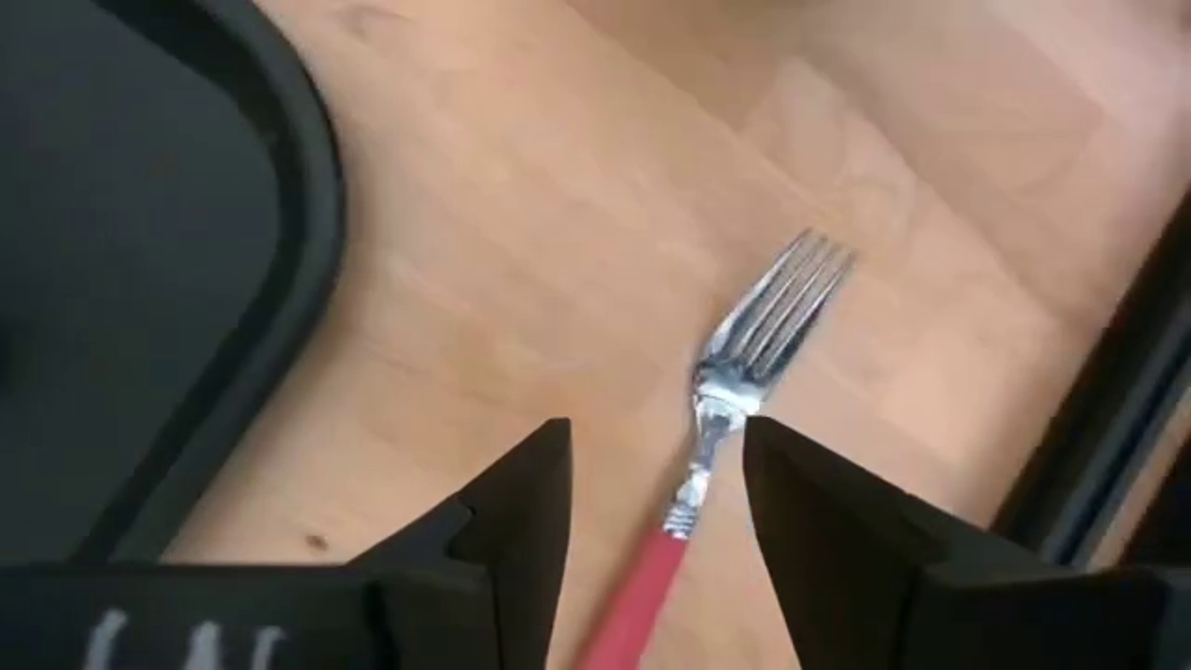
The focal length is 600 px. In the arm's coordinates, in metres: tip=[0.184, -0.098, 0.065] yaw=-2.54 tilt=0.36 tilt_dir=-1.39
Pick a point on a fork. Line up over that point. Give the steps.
Fork: at (754, 343)
Spot straight below the gripper: (599, 394)
Error right in the image ≈ 0.048 m
Error up in the image ≈ 0.015 m
Image right, in the arm's axes = (cos(yaw), sin(yaw)) = (cos(-2.54), sin(-2.54)) = (-0.824, -0.566)
Image up, in the arm's axes = (-sin(yaw), cos(yaw)) = (0.566, -0.824)
Move = error right * image right + error up * image up = 0.048 * (-0.824, -0.566) + 0.015 * (0.566, -0.824) = (-0.031, -0.040) m
Goal = tip + move = (0.184, -0.098) + (-0.031, -0.040) = (0.153, -0.138) m
Distance to move = sqrt((-0.031)^2 + (-0.040)^2) = 0.051 m
Already lined up (within 0.02 m)? 0.051 >= 0.02, so no
